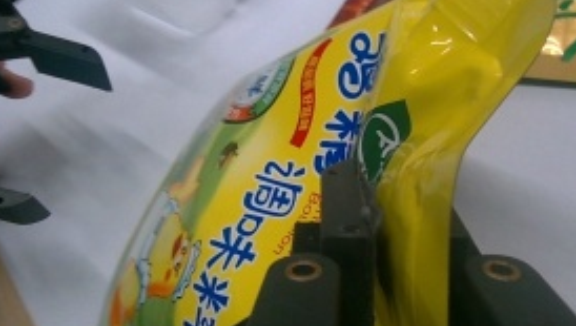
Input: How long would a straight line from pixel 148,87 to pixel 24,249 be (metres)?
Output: Around 0.121 m.
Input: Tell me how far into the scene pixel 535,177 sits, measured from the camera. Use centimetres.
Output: Around 16.3 cm.
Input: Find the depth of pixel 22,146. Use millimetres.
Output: Around 336 mm.
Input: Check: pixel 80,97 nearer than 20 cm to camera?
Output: No.
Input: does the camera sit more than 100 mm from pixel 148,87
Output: Yes.
